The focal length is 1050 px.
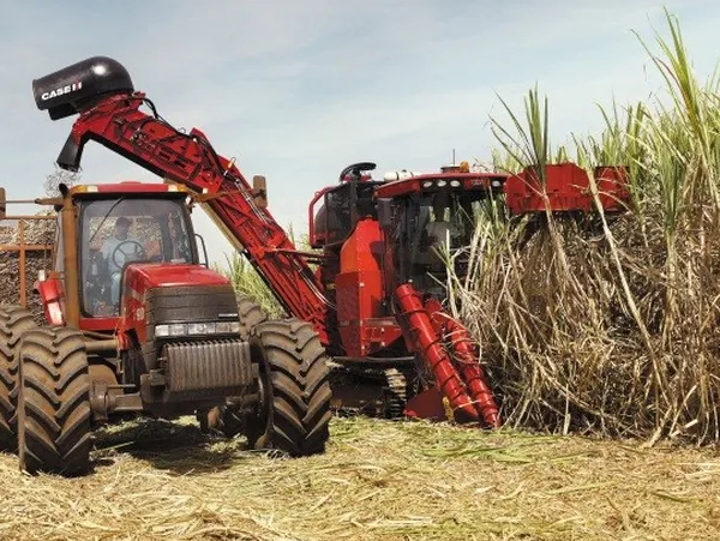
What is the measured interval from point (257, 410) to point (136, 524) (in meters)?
2.48

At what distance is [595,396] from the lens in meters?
8.64

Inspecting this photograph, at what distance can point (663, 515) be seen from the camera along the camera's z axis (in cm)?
591

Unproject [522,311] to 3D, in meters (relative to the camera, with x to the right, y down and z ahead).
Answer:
(1.36, 0.34, 8.97)

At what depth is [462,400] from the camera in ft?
29.9

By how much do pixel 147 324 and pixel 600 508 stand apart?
3.23 m

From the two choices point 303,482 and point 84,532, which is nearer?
point 84,532

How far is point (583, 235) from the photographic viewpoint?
8.88m

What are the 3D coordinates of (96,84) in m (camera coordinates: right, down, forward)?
(-2.90, -2.04, 11.39)

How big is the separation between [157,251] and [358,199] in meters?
3.62

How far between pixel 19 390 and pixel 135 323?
947 millimetres

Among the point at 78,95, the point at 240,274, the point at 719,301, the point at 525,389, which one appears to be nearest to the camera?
the point at 719,301

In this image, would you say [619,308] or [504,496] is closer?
[504,496]

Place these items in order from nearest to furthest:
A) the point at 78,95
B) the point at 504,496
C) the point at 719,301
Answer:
the point at 504,496, the point at 719,301, the point at 78,95

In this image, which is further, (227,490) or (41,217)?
(41,217)

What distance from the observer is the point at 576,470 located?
7141 millimetres

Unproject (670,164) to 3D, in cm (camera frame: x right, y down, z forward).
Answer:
(232, -79, 803)

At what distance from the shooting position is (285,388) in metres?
7.54

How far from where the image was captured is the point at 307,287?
12.0 meters

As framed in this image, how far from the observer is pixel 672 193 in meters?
7.98

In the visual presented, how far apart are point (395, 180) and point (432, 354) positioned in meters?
2.25

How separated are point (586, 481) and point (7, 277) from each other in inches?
243

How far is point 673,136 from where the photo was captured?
27.1 feet
